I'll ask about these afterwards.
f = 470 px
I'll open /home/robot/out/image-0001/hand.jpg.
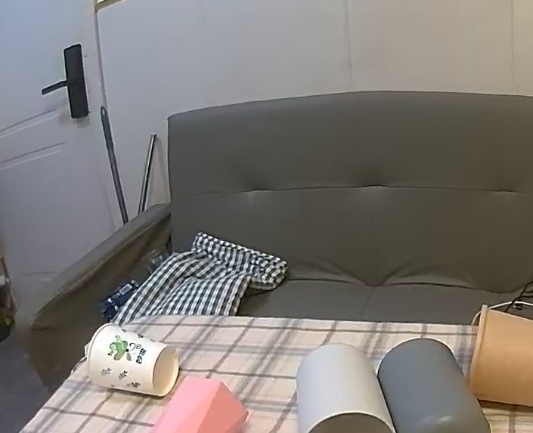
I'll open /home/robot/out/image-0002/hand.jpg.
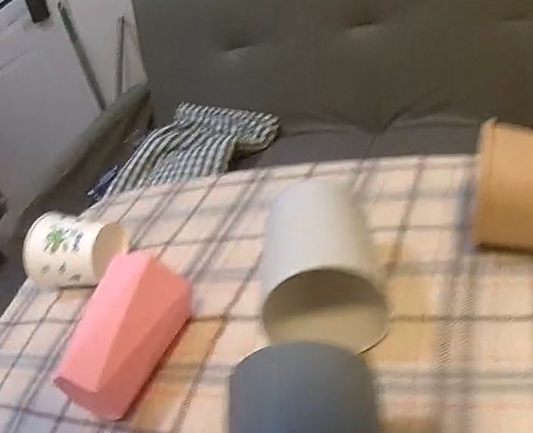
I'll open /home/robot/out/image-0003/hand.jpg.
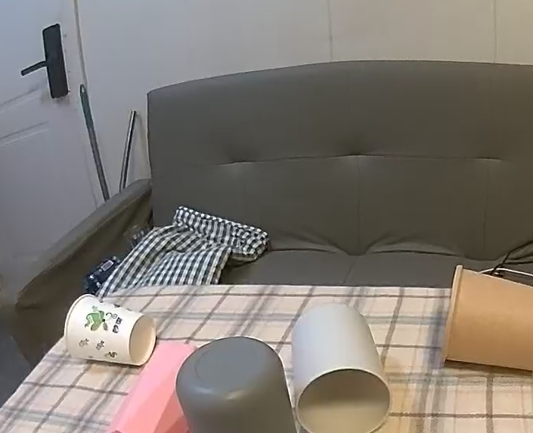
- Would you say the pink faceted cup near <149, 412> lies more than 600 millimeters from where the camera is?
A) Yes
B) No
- B)
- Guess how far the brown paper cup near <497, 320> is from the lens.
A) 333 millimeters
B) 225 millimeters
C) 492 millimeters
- A)
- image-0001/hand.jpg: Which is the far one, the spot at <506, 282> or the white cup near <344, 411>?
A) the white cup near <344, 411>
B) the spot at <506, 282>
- B)
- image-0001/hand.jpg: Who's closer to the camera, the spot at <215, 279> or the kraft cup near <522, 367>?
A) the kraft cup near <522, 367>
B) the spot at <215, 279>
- A)
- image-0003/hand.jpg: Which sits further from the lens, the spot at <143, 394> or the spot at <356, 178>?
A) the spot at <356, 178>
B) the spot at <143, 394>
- A)
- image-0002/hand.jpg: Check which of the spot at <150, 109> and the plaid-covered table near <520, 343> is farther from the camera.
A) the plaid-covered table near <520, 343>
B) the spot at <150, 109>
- B)
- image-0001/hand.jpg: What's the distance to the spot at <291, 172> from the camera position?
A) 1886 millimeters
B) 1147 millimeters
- B)
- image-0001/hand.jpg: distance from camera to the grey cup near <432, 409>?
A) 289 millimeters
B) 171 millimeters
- A)
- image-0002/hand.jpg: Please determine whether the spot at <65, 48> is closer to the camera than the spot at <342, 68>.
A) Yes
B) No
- B)
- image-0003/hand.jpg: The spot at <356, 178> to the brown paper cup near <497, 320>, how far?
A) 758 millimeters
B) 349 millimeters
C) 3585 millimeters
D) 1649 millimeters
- A)
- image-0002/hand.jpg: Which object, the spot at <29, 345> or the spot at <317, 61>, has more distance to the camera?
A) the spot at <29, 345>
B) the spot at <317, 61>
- B)
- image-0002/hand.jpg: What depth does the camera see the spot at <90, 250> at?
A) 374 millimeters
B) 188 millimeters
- A)
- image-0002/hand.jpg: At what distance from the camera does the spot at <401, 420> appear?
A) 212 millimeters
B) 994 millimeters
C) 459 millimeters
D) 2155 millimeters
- A)
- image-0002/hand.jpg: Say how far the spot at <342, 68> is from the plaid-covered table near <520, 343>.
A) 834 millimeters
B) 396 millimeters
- A)
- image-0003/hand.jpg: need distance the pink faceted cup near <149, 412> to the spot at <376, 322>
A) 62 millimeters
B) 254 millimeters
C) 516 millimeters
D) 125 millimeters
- B)
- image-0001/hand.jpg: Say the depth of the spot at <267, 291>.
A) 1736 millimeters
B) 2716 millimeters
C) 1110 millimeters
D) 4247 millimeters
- C)
